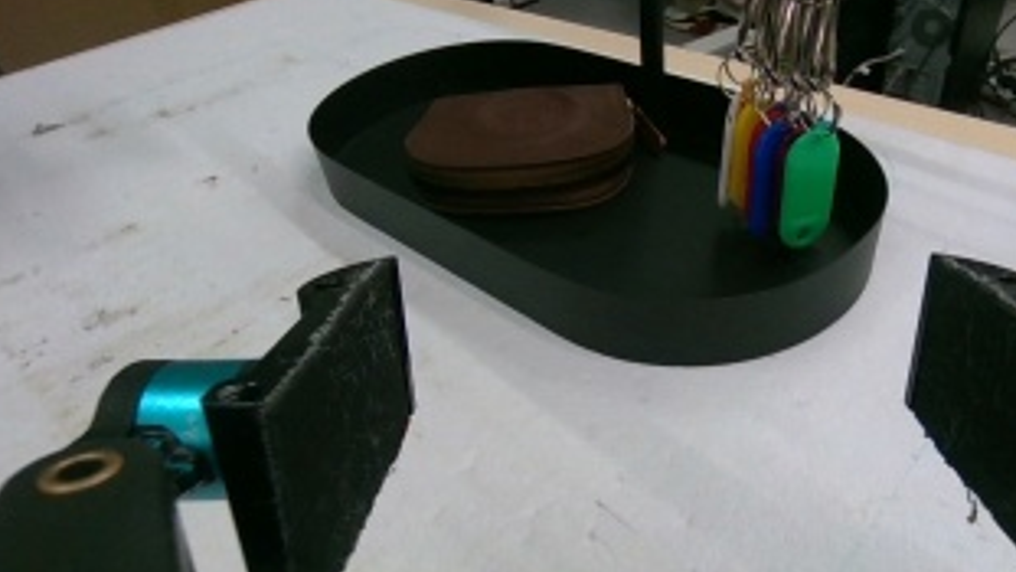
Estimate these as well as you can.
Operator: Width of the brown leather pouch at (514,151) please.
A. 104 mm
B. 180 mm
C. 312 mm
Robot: A
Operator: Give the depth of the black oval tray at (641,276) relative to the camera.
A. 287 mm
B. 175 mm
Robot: A
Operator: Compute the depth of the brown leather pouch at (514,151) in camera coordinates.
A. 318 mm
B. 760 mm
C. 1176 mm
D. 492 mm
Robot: A
